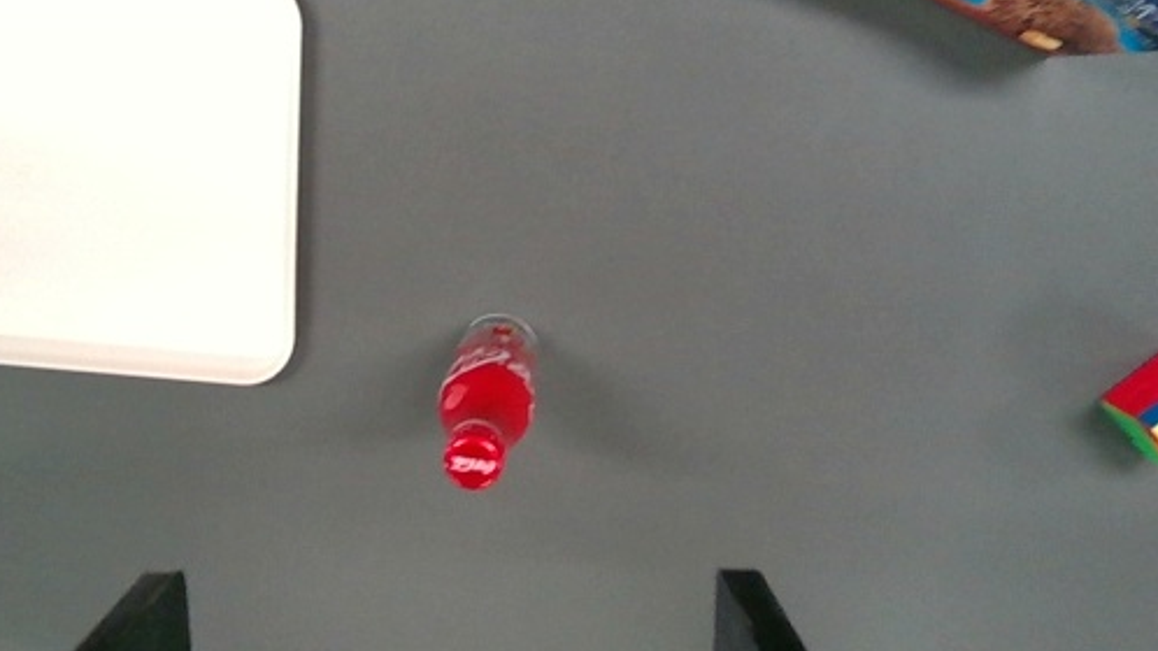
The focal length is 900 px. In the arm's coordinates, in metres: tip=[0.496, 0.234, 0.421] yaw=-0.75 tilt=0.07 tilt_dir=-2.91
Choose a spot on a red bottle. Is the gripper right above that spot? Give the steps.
Red bottle: pixel (484, 405)
Where the gripper would land: (513, 237)
Offset right in the picture ~ -0.012 m
Offset up in the picture ~ -0.067 m
Picture right, in the arm's axes = (cos(yaw), sin(yaw)) = (cos(-0.75), sin(-0.75)) = (0.732, -0.682)
Picture up, in the arm's axes = (-sin(yaw), cos(yaw)) = (0.682, 0.732)
Move = offset right * picture right + offset up * picture up = -0.012 * (0.732, -0.682) + (-0.067) * (0.682, 0.732) = (-0.054, -0.041) m
Target = tip + move = (0.496, 0.234) + (-0.054, -0.041) = (0.442, 0.193) m
Distance to move = sqrt((-0.054)**2 + (-0.041)**2) = 0.068 m
Lined up (within 0.02 m)? 0.068 >= 0.02, so no
